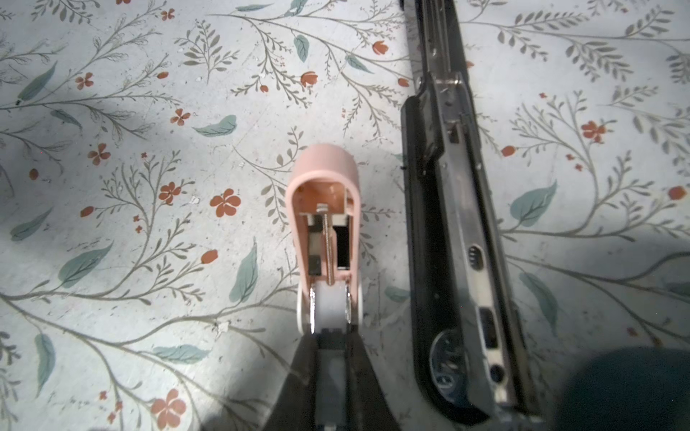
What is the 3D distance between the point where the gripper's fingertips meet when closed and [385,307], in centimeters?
3.8

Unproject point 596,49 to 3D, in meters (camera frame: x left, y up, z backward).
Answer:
(-0.170, 0.096, -0.155)

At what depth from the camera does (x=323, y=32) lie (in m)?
0.173

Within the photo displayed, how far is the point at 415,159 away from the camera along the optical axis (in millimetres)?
132

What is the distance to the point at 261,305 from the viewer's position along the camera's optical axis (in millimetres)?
124

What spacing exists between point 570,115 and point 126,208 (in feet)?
0.882

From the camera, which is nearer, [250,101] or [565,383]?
[565,383]

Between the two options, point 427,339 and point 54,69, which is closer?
point 427,339

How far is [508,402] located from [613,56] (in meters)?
0.206

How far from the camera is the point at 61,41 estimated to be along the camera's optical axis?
18.6 cm

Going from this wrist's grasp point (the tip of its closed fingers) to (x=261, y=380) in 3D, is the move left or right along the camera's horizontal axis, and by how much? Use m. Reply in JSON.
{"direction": "left", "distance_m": 0.032}

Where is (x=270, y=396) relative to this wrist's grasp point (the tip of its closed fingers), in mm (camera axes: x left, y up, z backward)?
(27, -31, -18)

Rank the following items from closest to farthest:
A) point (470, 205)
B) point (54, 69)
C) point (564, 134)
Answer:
point (470, 205) → point (564, 134) → point (54, 69)

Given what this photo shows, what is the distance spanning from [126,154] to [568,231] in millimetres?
258

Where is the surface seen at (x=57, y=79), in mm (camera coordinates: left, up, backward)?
(200, 89, -176)

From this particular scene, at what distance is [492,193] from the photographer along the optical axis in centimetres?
13.3

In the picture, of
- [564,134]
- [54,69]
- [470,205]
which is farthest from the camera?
[54,69]

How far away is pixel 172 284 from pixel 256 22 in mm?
177

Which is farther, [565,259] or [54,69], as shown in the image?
[54,69]

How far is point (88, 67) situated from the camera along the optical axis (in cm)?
17.7

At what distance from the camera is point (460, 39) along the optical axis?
0.129 meters

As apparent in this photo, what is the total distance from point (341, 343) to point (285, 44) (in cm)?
18.1

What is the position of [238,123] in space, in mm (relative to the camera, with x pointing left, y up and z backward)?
(60, 52, -156)

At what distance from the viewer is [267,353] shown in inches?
4.63

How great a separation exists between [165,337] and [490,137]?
20.5 centimetres

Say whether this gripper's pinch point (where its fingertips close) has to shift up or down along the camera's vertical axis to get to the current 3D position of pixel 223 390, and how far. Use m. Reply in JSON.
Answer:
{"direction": "down", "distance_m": 0.029}

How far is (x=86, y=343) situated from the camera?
123mm
